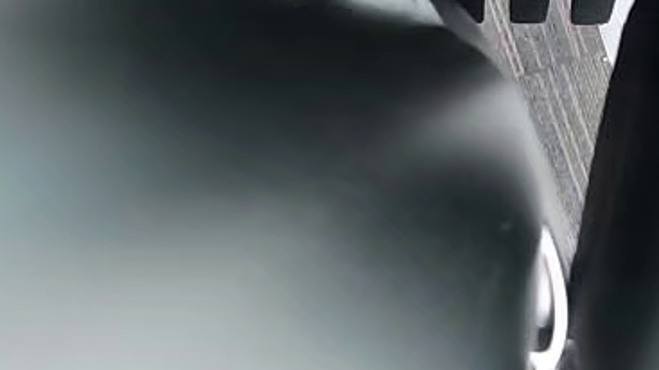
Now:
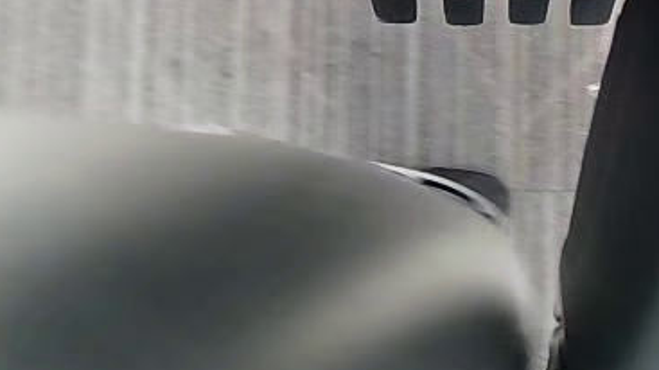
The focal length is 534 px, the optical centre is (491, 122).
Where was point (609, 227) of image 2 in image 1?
on the gripper
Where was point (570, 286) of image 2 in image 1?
on the gripper
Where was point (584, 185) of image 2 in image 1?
on the gripper
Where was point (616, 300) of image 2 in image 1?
on the gripper
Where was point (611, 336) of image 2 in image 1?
on the gripper
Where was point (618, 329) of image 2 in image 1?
on the gripper
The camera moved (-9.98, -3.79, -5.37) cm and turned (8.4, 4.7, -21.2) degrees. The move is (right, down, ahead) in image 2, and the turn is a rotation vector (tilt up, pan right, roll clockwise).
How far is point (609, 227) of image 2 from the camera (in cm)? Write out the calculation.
In image 1: it moves with the camera, so can't triangulate
Estimated depth ≈ 6.7 cm
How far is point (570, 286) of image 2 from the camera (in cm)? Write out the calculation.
In image 1: it moves with the camera, so can't triangulate
Estimated depth ≈ 7.8 cm
